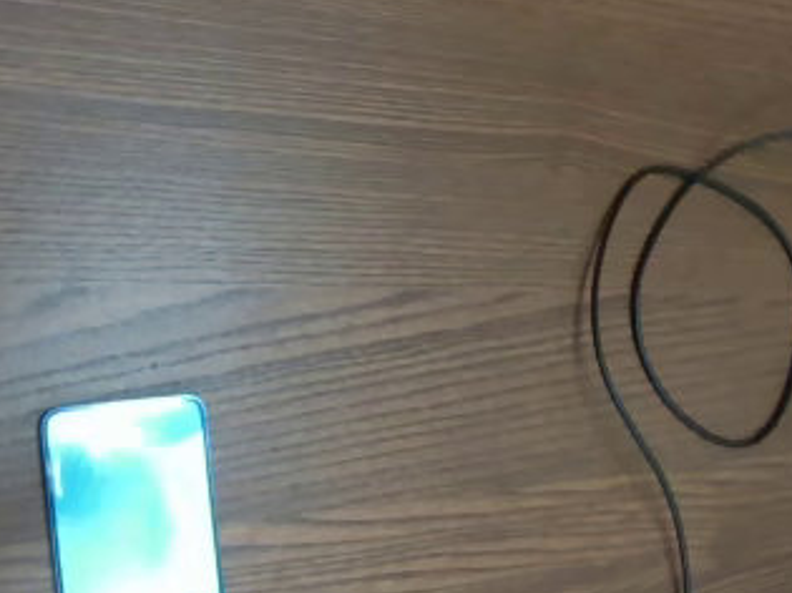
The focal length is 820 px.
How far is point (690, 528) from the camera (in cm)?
55.9
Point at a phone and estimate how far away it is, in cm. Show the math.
Position in the image: (121, 448)
Edge pixels: (56, 580), (218, 563)
Size in the image = √((218 − 56)² + (580 − 563)²) = 163 px
Actual size ≈ 7.4 cm
Depth = focal length × actual size ÷ size in the image = 820 × 7.4 ÷ 163 = 37.2 cm
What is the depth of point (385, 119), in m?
0.466
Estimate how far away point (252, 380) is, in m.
0.423
